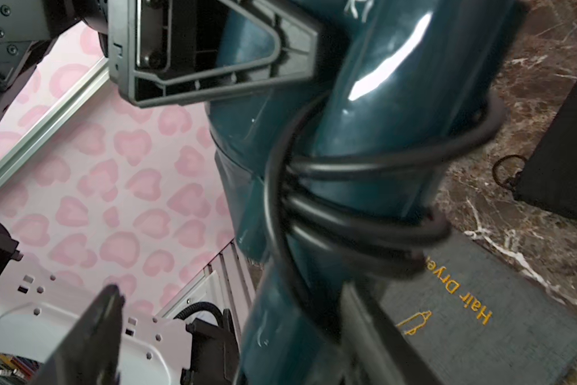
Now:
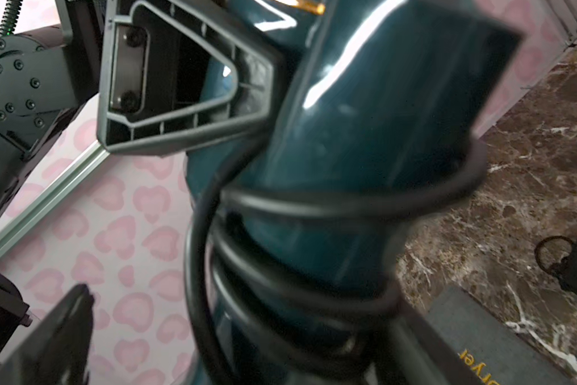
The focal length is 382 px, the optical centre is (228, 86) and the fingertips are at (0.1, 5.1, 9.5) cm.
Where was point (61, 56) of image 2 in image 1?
out of view
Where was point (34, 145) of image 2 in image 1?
[10, 75]
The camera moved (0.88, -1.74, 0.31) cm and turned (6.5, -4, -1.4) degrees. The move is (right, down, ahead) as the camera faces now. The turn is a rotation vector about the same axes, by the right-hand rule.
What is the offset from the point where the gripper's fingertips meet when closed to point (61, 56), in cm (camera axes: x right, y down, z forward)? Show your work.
Same point in image 1: out of view, so can't triangulate
Estimated depth ≈ 24.0 cm
Right of the camera ≈ -10.5 cm
Down from the camera ≈ -1.7 cm
From the fingertips = (right, down, depth) − fingertips = (-10.5, -1.7, 24.0) − (0.1, 5.1, 9.5) = (-10.6, -6.8, 14.5) cm
If I closed now, would that point be between the fingertips? no
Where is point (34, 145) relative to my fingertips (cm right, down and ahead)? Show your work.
Same point in image 1: (10, 75)
Lens distortion: small, but non-square pixels can throw off triangulation
Estimated depth ≈ 26.1 cm
Right of the camera ≈ -13.2 cm
Down from the camera ≈ 3.8 cm
From the fingertips = (right, down, depth) − fingertips = (-13.2, 3.8, 26.1) − (0.1, 5.1, 9.5) = (-13.3, -1.3, 16.6) cm
If I closed now, would that point be between the fingertips? no
